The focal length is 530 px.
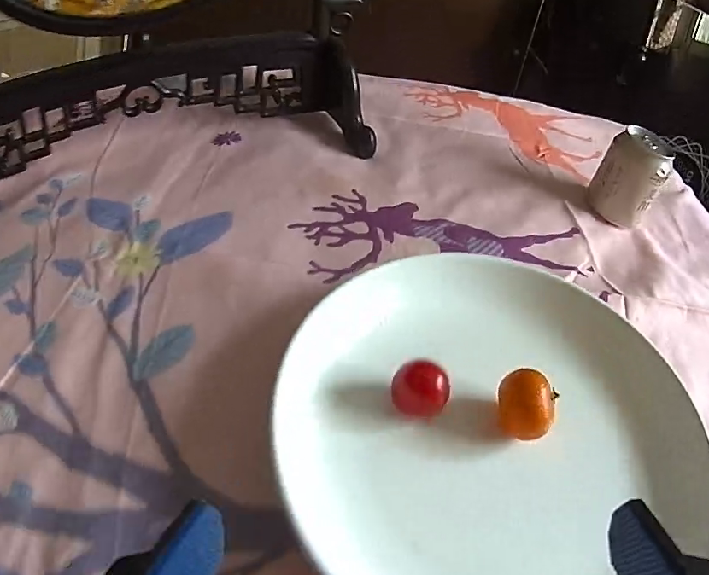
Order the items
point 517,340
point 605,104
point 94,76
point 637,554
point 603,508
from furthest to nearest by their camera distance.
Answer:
point 605,104, point 94,76, point 517,340, point 603,508, point 637,554

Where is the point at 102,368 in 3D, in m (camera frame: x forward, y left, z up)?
(0.272, 0.145, -0.041)

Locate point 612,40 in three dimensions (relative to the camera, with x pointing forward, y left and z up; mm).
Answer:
(964, -541, 566)

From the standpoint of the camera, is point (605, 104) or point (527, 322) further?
point (605, 104)

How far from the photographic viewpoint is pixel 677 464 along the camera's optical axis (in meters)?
0.256

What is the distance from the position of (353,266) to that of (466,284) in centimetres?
7.6

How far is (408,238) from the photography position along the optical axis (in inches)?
15.09

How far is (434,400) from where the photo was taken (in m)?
0.257

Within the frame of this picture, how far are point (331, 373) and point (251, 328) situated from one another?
6.1 cm

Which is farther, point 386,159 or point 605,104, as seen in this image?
point 605,104

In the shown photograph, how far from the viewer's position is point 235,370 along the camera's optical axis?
0.923 ft

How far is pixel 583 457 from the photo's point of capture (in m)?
0.268

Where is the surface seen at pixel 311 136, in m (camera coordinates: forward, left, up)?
(0.472, 0.041, 0.140)

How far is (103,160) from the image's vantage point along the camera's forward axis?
0.407m

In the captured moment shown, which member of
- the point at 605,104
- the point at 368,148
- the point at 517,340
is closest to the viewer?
the point at 517,340

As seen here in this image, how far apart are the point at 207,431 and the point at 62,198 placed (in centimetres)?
24.1

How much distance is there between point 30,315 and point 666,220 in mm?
579

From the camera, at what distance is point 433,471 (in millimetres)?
252

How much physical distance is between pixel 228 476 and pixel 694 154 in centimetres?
133.1

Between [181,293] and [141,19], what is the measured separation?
22.8 centimetres

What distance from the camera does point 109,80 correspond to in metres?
0.372

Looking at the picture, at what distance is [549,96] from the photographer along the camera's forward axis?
1.073 metres

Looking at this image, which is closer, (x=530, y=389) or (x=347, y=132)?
(x=530, y=389)
